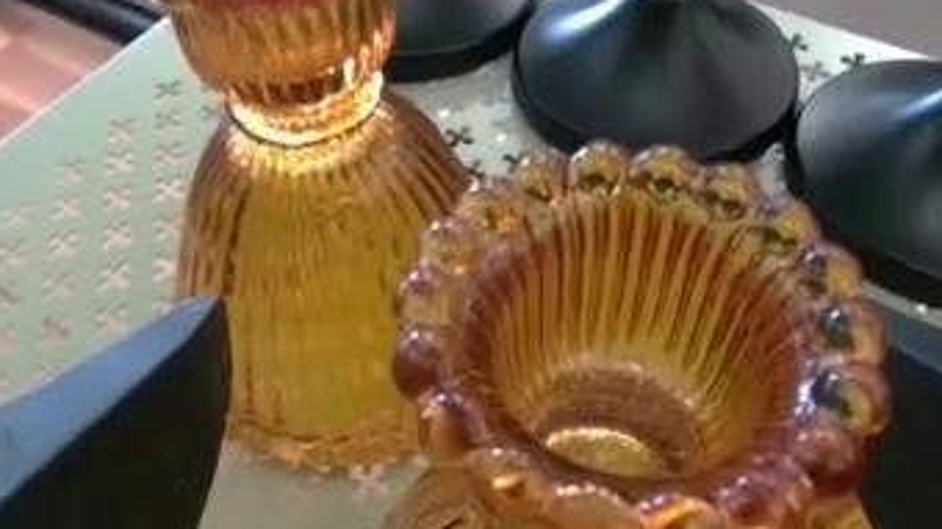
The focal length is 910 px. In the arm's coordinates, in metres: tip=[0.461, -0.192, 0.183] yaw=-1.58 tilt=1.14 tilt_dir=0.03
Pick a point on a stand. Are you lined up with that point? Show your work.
Stand: pixel (466, 1)
Spot straight below the gripper: (537, 349)
Gap right in the picture ≈ -0.009 m
Gap up in the picture ≈ 0.133 m
Picture right, in the arm's axes = (cos(yaw), sin(yaw)) = (cos(-1.58), sin(-1.58)) = (-0.009, -1.000)
Picture up, in the arm's axes = (-sin(yaw), cos(yaw)) = (1.000, -0.009)
Move = gap right × picture right + gap up × picture up = -0.009 × (-0.009, -1.000) + 0.133 × (1.000, -0.009) = (0.133, 0.008) m
Goal = tip + move = (0.461, -0.192) + (0.133, 0.008) = (0.594, -0.184) m
Distance to move = √(0.133² + 0.008²) = 0.133 m
Lined up (within 0.02 m)? 0.133 ≥ 0.02, so no
